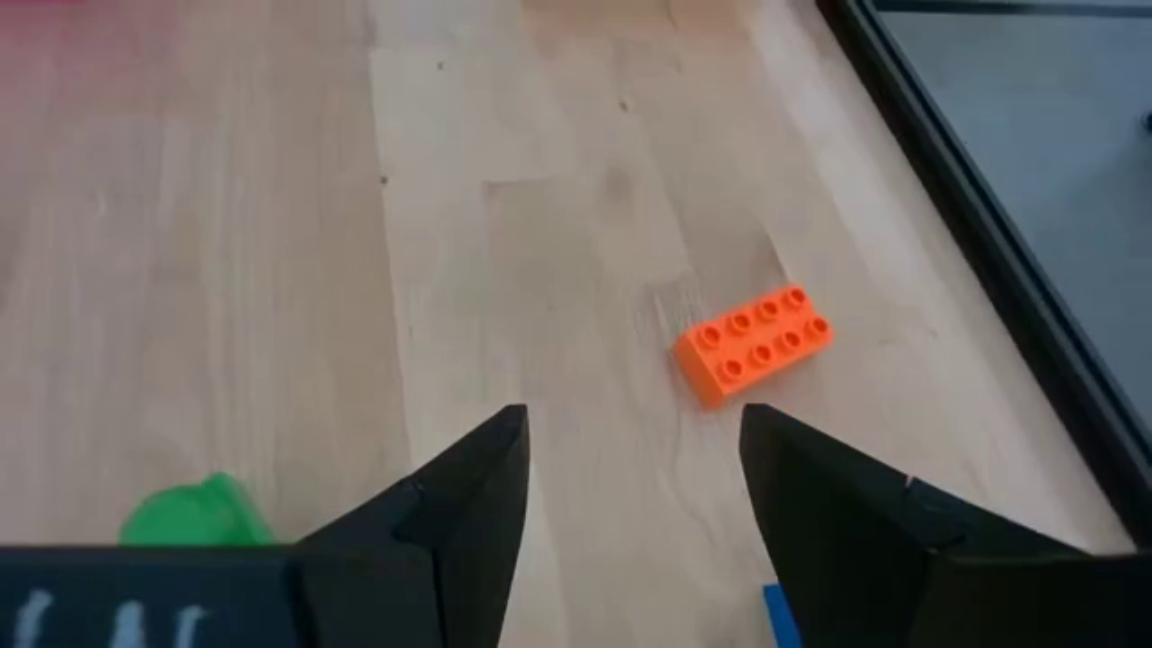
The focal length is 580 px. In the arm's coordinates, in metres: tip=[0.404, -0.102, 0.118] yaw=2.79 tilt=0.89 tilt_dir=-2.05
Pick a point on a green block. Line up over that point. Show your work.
Green block: at (202, 513)
Where the gripper would land: (558, 537)
Gap right in the image ≈ -0.109 m
Gap up in the image ≈ -0.003 m
Image right, in the arm's axes = (cos(yaw), sin(yaw)) = (cos(2.79), sin(2.79)) = (-0.939, 0.344)
Image up, in the arm's axes = (-sin(yaw), cos(yaw)) = (-0.344, -0.939)
Move = gap right * image right + gap up * image up = -0.109 * (-0.939, 0.344) + (-0.003) * (-0.344, -0.939) = (0.103, -0.035) m
New position = tip + move = (0.404, -0.102) + (0.103, -0.035) = (0.507, -0.137) m
Length of the move = sqrt(0.103^2 + (-0.035)^2) = 0.109 m
Lined up already (within 0.02 m)? 0.109 >= 0.02, so no
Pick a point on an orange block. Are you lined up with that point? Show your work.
Orange block: at (733, 350)
Where the gripper would land: (558, 537)
Gap right in the image ≈ 0.068 m
Gap up in the image ≈ 0.072 m
Image right, in the arm's axes = (cos(yaw), sin(yaw)) = (cos(2.79), sin(2.79)) = (-0.939, 0.344)
Image up, in the arm's axes = (-sin(yaw), cos(yaw)) = (-0.344, -0.939)
Move = gap right * image right + gap up * image up = 0.068 * (-0.939, 0.344) + 0.072 * (-0.344, -0.939) = (-0.089, -0.044) m
New position = tip + move = (0.404, -0.102) + (-0.089, -0.044) = (0.315, -0.146) m
Length of the move = sqrt((-0.089)^2 + (-0.044)^2) = 0.099 m
Lined up (within 0.02 m)? 0.099 >= 0.02, so no
